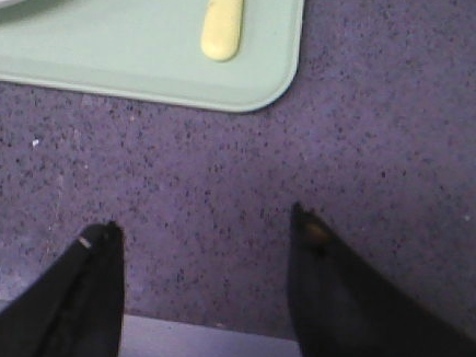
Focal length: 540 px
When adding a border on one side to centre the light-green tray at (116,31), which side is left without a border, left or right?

right

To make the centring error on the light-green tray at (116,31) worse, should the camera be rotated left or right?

right

